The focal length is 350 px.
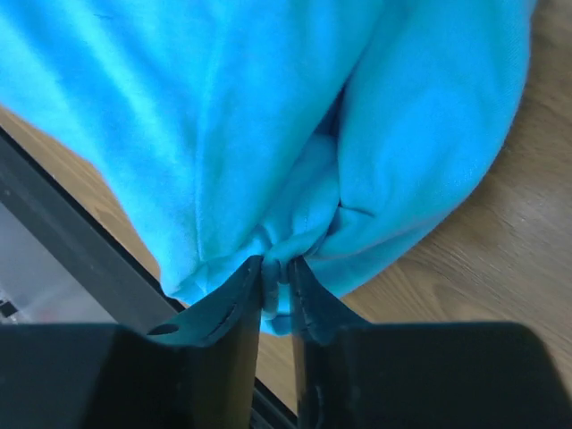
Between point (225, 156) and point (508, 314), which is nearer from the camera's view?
point (225, 156)

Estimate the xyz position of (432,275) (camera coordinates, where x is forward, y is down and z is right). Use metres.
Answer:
(0.157, 0.026, 0.065)

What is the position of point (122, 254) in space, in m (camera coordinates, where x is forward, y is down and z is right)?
(0.328, 0.035, -0.154)

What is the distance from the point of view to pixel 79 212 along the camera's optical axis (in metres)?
0.338

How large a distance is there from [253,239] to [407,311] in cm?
9.0

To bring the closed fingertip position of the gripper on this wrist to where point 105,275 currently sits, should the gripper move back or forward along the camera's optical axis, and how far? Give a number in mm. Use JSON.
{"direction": "forward", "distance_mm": 223}

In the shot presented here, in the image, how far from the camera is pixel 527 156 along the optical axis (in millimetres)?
116

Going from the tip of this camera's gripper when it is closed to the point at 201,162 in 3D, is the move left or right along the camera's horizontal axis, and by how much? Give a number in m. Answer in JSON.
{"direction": "left", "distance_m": 0.026}

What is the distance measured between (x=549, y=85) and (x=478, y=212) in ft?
0.156

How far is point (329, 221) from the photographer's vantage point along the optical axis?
135mm

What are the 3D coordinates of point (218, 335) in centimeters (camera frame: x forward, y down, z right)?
(7.6, 2.6, -1.5)

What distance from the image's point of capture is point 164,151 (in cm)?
13.7

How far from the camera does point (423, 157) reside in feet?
0.386

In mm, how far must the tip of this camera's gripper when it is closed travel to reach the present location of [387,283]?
61

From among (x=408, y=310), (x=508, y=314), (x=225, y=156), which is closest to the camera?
(x=225, y=156)

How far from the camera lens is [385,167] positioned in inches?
4.84

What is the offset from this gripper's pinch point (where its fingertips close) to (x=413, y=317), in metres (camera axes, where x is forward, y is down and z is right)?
(0.025, 0.031, 0.067)

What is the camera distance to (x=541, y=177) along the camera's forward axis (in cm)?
11.7

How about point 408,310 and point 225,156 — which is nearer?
point 225,156

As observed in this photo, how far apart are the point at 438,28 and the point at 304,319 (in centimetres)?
8.9

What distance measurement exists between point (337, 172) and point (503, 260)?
0.074 meters

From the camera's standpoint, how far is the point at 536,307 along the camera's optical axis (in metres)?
0.138

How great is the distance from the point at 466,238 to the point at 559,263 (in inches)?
1.22

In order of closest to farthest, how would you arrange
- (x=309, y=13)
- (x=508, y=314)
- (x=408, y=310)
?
(x=309, y=13), (x=508, y=314), (x=408, y=310)

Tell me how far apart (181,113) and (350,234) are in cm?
7.8

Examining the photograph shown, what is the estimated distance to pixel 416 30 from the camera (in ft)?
0.335

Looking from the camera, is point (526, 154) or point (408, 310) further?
point (408, 310)
